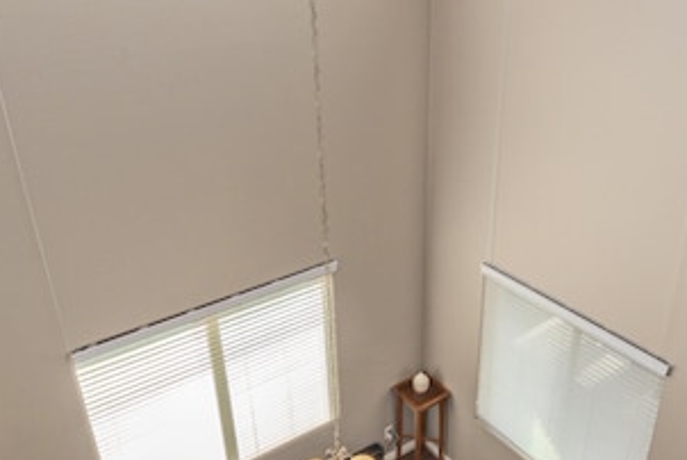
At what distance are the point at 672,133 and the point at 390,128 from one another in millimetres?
1994

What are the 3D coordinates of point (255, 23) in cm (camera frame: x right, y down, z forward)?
(-49, -118, 404)

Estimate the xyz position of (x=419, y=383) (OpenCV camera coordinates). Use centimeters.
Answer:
(67, 132, 579)

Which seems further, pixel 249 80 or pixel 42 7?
pixel 249 80

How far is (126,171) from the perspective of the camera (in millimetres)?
3923

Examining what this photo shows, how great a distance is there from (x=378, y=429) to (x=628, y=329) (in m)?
2.71

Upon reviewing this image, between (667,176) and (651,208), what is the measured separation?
0.21 meters

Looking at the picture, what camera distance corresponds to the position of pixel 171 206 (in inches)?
163

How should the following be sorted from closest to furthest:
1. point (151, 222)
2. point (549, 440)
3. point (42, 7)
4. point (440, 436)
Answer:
point (42, 7) < point (151, 222) < point (549, 440) < point (440, 436)

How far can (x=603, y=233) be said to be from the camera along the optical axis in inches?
155

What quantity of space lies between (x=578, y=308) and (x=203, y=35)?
2805 millimetres

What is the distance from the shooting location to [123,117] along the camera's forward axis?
3.82 meters

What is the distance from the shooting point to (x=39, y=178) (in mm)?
3691

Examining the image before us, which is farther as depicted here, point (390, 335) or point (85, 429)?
point (390, 335)

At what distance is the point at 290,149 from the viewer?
4.44 metres

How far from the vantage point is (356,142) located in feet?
15.5

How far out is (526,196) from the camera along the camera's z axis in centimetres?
441

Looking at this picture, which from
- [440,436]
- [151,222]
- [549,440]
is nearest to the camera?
[151,222]

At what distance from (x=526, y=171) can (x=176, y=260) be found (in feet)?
7.46

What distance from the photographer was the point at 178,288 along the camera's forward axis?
14.3 feet

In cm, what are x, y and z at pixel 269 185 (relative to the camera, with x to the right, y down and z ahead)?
(-46, -28, 446)

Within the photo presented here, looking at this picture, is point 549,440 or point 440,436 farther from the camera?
point 440,436

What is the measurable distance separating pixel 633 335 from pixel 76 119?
3338mm
